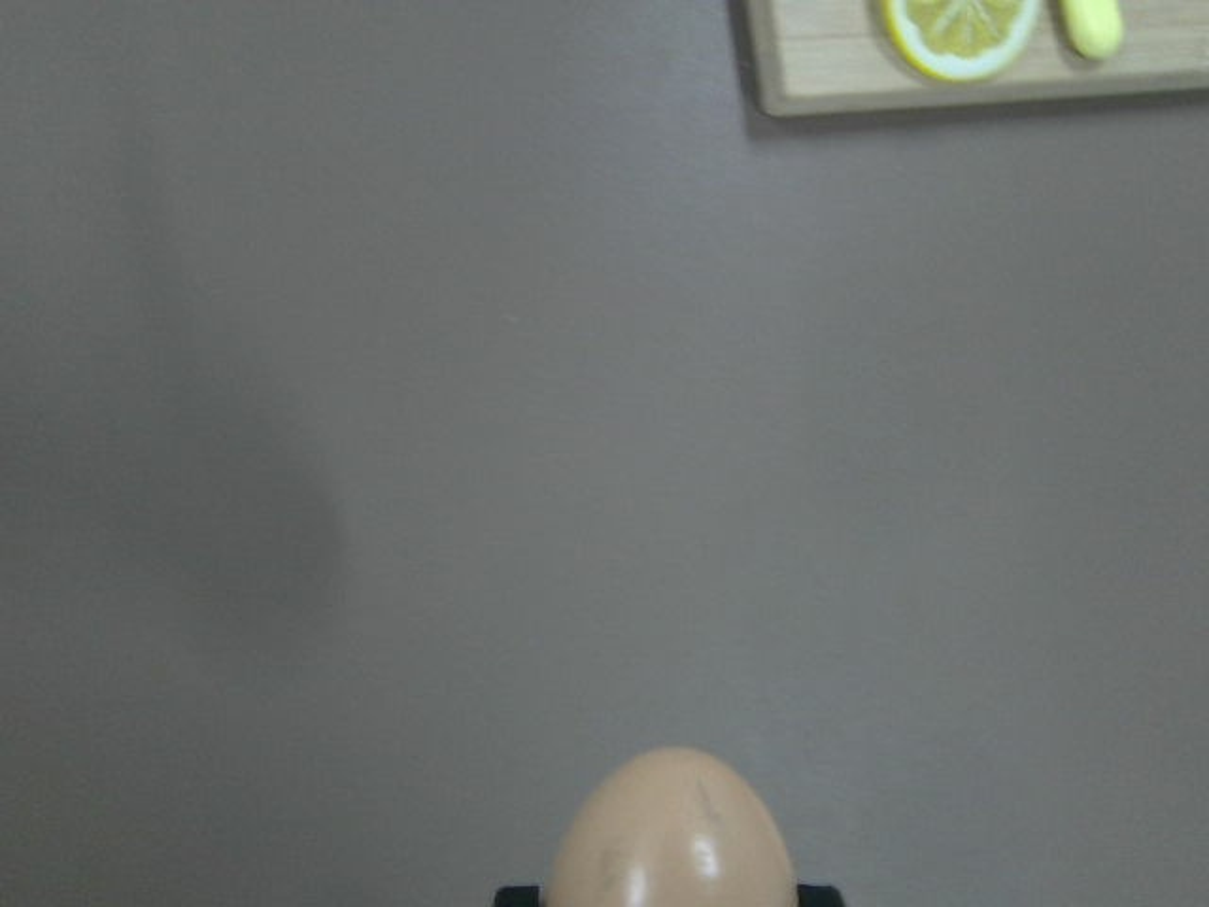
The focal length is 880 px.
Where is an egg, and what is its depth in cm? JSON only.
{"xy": [673, 832], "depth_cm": 14.0}
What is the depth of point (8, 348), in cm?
25.0
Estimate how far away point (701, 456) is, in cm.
30.2
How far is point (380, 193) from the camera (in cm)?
27.8
